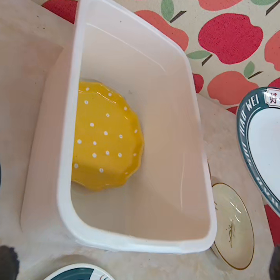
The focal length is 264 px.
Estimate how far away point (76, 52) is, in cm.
32.2
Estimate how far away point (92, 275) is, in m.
0.39
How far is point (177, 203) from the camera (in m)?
0.41
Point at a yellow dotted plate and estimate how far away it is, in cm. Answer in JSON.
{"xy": [105, 142], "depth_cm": 48.6}
